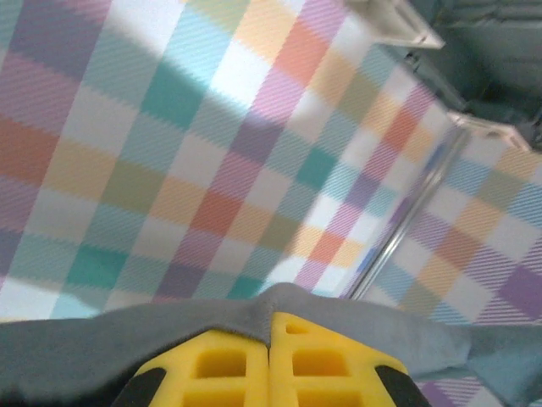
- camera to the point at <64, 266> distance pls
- 59.7 cm
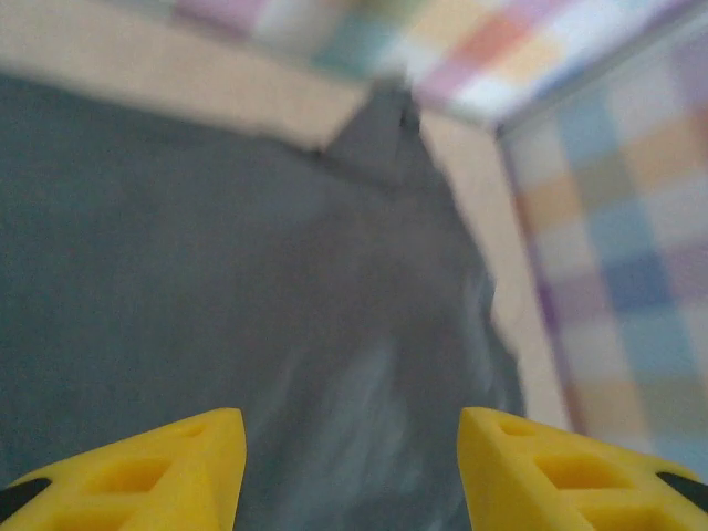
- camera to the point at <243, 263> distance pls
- 42.4 cm
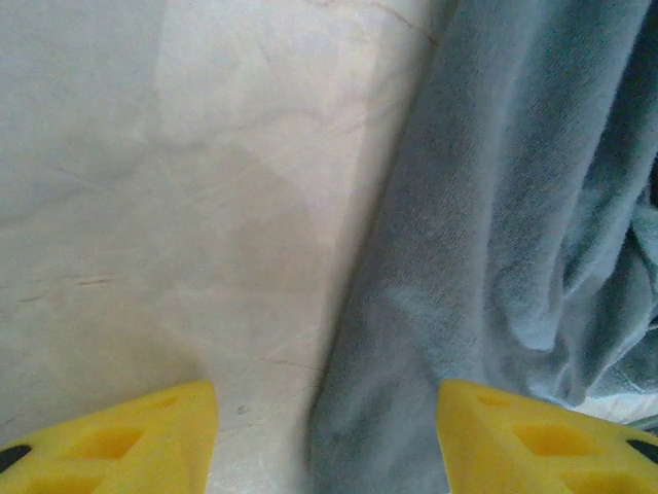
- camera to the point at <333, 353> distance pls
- 11.0 cm
